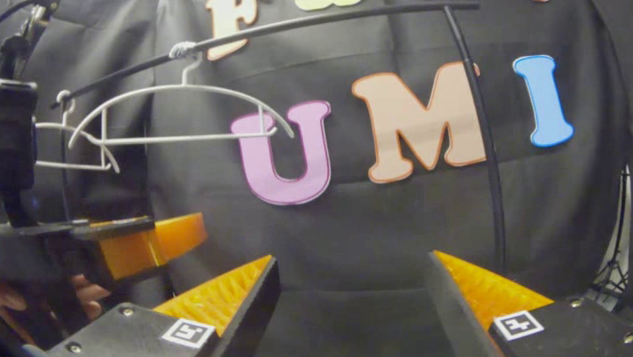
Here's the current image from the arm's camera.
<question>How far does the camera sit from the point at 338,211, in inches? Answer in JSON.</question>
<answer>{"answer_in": 28.9}</answer>
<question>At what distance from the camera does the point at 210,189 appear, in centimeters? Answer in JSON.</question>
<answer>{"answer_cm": 80.7}</answer>
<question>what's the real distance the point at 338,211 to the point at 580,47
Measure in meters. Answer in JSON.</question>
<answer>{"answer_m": 0.960}</answer>
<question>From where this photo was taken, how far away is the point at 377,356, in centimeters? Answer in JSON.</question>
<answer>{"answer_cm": 71.6}</answer>
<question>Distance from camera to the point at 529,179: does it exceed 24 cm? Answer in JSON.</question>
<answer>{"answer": true}</answer>
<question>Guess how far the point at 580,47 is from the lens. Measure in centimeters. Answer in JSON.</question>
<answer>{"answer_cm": 50.0}</answer>
